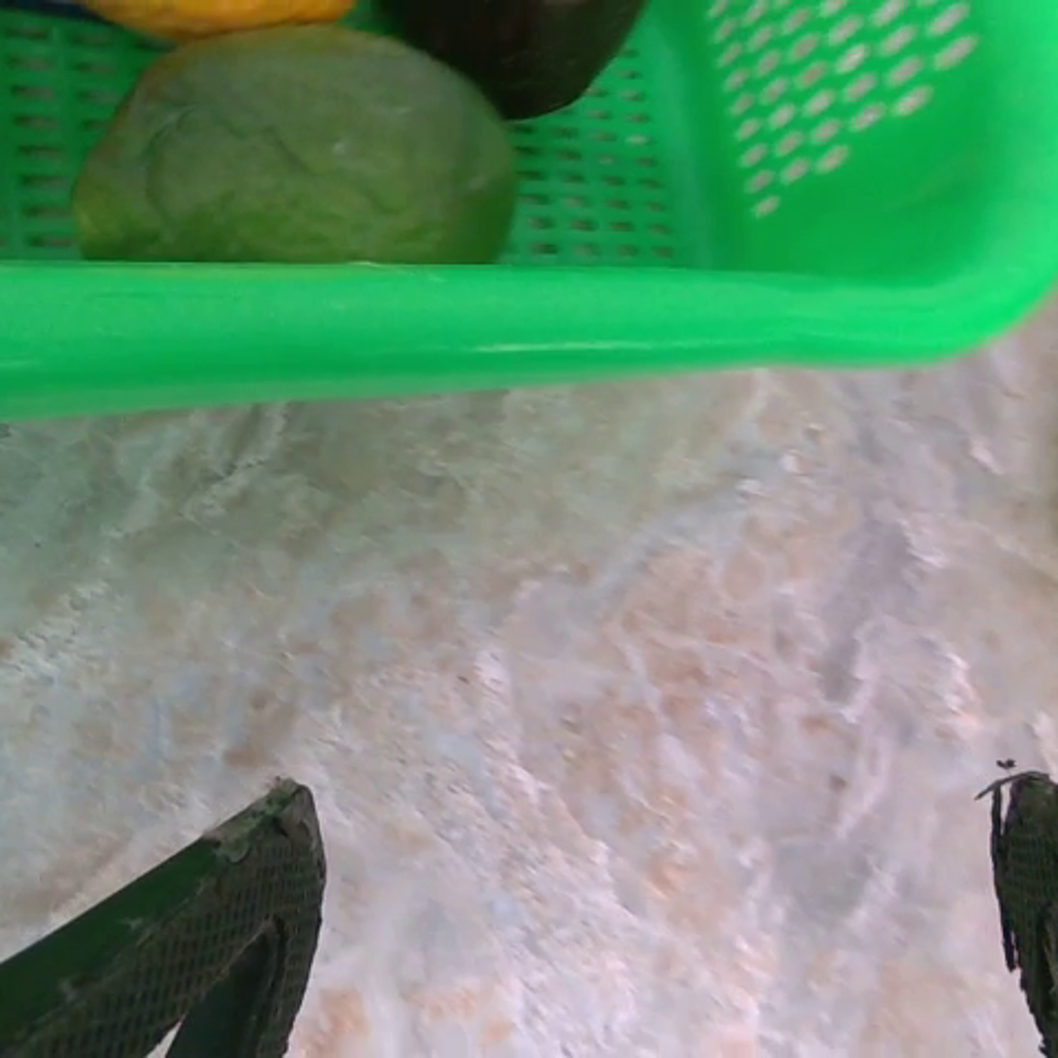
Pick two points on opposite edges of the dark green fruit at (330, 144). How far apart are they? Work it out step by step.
Physical size: about 7.0 cm
Endpoints: (95, 144), (510, 144)
Apparent size = 510 - 95 = 415 px
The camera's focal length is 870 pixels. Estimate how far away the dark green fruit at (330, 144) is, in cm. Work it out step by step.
Distance from the camera = focal length * physical size / apparent size = 870 * 7.0 / 415 = 14.7 cm
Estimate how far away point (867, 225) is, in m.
0.198
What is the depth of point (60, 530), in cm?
17.1
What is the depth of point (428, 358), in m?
0.109
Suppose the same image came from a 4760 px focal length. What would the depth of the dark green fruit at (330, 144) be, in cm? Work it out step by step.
Distance from the camera = focal length * physical size / apparent size = 4760 * 7.0 / 415 = 80.3 cm
